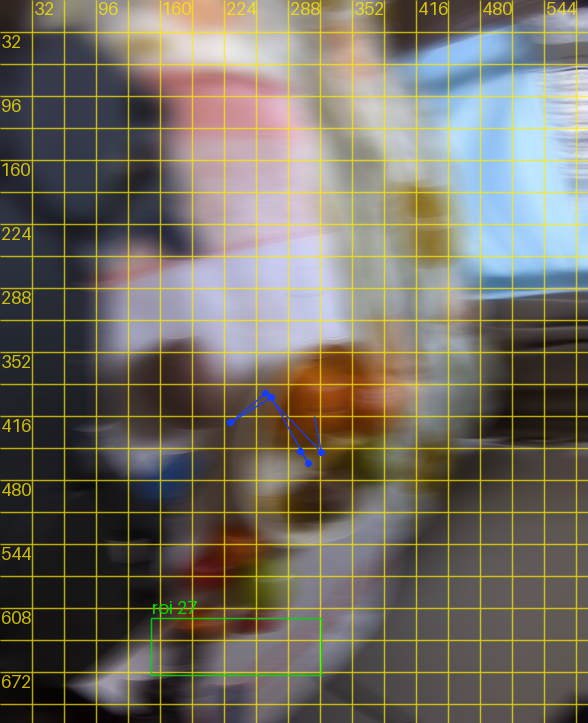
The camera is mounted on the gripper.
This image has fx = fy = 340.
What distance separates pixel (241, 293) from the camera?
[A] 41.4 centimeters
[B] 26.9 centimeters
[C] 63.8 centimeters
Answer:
B
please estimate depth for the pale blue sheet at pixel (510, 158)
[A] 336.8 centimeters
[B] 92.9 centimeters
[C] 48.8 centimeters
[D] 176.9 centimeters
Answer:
B
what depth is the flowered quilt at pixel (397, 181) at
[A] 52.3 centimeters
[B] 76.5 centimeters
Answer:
B
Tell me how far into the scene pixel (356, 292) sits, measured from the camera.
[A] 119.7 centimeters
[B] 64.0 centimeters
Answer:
B
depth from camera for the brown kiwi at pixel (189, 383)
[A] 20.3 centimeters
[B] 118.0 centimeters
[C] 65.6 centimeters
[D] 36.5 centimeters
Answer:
A
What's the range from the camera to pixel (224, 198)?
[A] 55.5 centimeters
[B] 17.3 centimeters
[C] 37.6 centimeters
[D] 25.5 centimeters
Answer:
D
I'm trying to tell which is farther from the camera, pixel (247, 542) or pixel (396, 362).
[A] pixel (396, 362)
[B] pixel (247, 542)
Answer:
A
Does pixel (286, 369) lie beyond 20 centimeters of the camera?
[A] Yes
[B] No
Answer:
A
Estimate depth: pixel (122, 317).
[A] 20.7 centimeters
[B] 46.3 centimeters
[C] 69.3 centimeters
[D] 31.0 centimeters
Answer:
A
